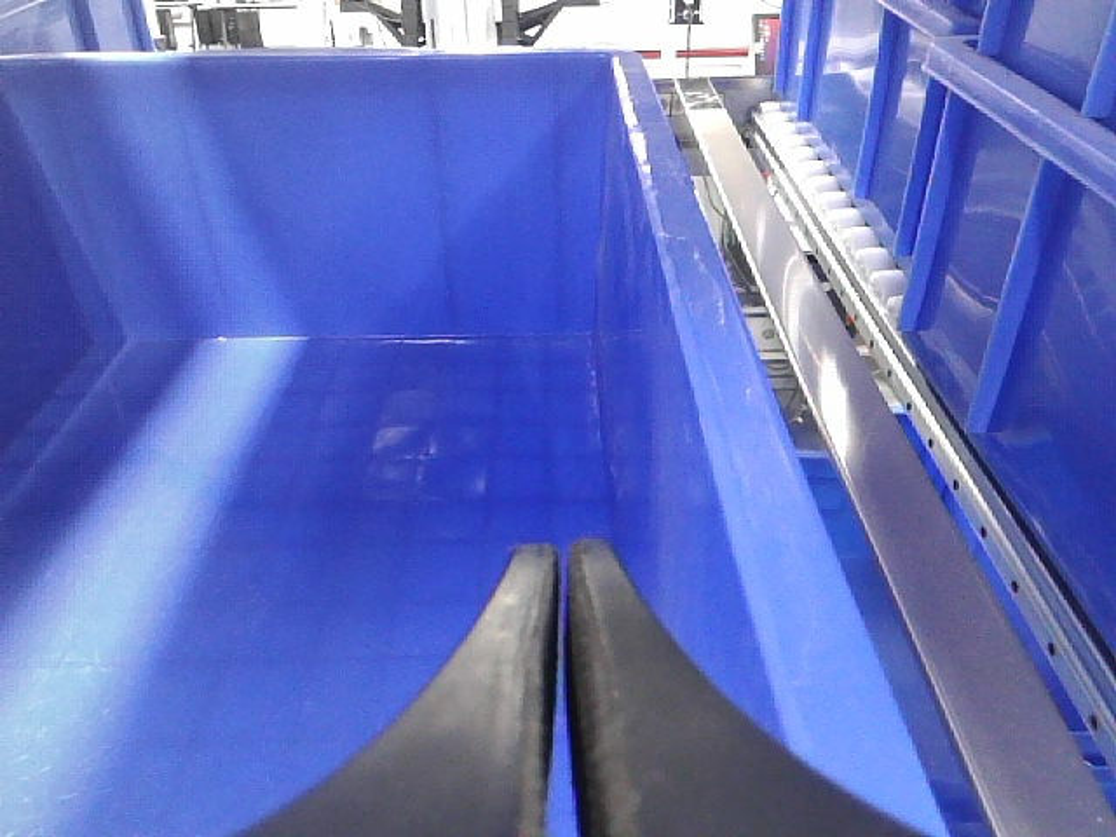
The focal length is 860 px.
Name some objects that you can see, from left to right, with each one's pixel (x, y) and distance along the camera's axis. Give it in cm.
blue plastic bin: [297, 353]; 52.6 cm
blue plastic bin: [862, 81]; 67.6 cm
blue plastic bin: [1010, 307]; 40.4 cm
blue plastic bin: [1066, 47]; 36.8 cm

